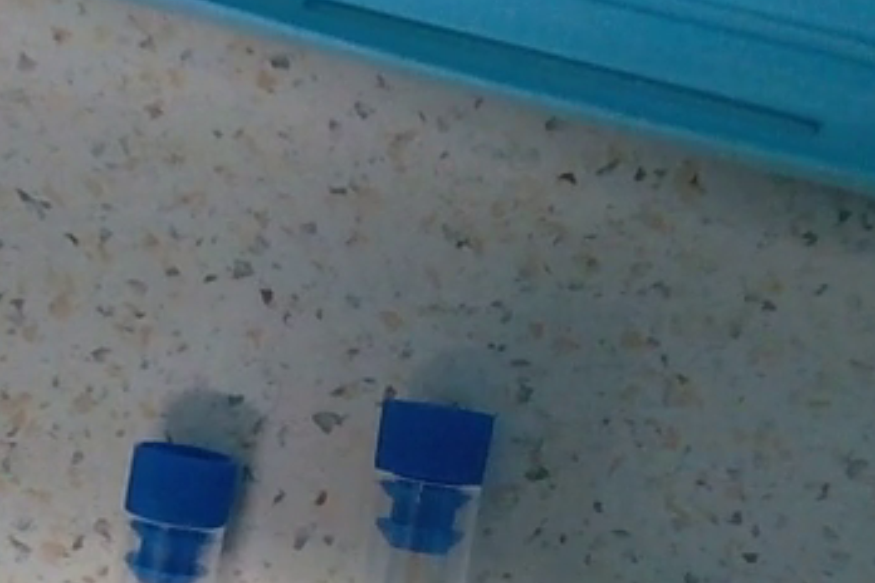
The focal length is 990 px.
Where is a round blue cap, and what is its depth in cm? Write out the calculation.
Pixel: (182, 483)
Edges: (128, 476), (232, 494)
Size in the image = √((232 − 128)² + (494 − 476)²) = 106 px
Physical size ≈ 1.6 cm
Distance from the camera = focal length × physical size ÷ size in the image = 990 × 1.6 ÷ 106 = 14.9 cm
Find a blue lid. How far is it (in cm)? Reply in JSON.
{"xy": [853, 6], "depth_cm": 12.6}
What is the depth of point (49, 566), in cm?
16.0
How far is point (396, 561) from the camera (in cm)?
14.7
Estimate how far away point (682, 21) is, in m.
0.130
